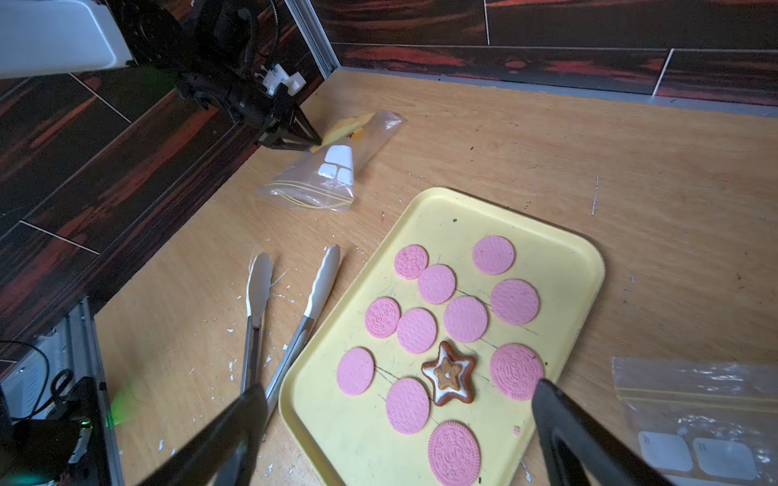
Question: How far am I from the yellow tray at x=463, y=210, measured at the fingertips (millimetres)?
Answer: 275 millimeters

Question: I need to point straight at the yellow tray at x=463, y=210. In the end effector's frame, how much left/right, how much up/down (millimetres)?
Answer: right by 85 millimeters / down by 33 millimeters

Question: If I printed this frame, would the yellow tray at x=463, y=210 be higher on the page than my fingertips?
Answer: yes

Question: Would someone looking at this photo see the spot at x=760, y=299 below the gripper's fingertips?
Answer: no

